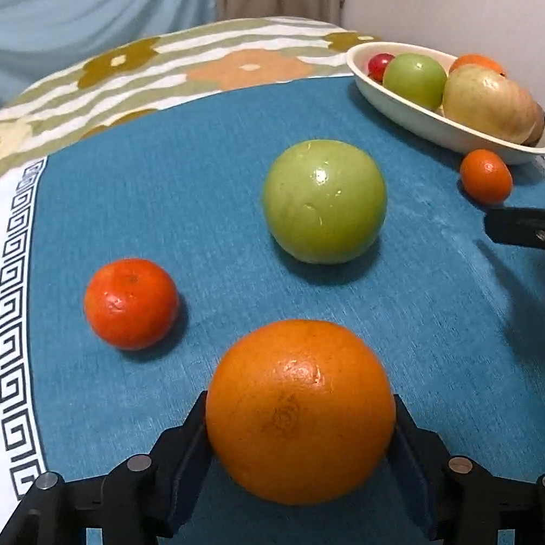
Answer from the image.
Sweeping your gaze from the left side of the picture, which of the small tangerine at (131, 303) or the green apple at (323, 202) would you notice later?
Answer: the green apple
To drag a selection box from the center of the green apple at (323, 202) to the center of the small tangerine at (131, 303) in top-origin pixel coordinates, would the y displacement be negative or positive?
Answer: positive
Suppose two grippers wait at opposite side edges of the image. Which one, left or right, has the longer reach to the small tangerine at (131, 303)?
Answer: right
